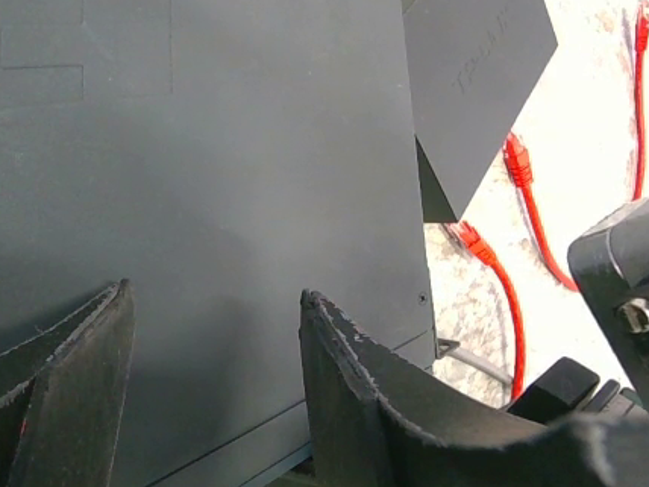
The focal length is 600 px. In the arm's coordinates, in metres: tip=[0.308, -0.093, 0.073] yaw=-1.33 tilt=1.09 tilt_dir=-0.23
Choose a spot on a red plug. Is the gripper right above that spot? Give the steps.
Red plug: at (516, 153)
Where the gripper would land: (173, 295)
Gap right in the picture ~ 0.275 m
Gap up in the picture ~ 0.073 m
Picture right, in the arm's axes = (cos(yaw), sin(yaw)) = (cos(-1.33), sin(-1.33)) = (0.238, -0.971)
Picture up, in the arm's axes = (-sin(yaw), cos(yaw)) = (0.971, 0.238)
Move = gap right * picture right + gap up * picture up = 0.275 * (0.238, -0.971) + 0.073 * (0.971, 0.238) = (0.136, -0.250) m
Target = tip + move = (0.308, -0.093) + (0.136, -0.250) = (0.444, -0.343) m
Distance to move = sqrt(0.136**2 + (-0.250)**2) = 0.285 m
Lined up (within 0.02 m)? 0.285 >= 0.02, so no
